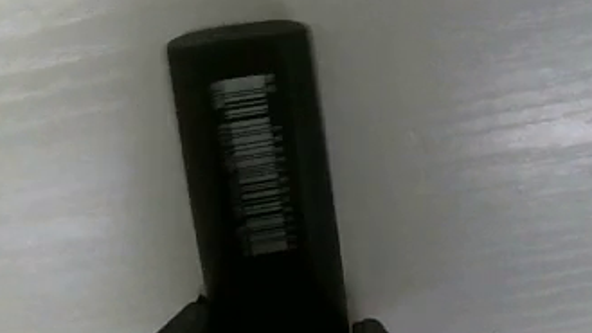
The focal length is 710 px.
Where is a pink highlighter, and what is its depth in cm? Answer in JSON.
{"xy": [245, 89], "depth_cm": 11.6}
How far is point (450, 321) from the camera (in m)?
0.158
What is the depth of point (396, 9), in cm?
12.1
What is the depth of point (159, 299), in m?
0.147
